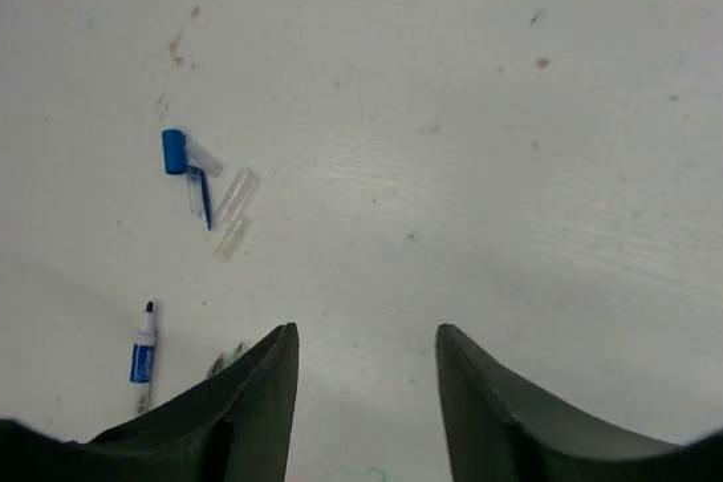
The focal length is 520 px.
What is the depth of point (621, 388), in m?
0.276
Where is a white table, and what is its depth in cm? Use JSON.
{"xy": [573, 189], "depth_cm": 28.8}
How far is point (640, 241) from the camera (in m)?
0.275
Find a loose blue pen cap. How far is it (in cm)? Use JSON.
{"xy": [175, 150], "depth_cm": 37.3}
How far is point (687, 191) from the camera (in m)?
0.268
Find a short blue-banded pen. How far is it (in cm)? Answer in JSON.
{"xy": [142, 356], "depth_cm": 37.4}
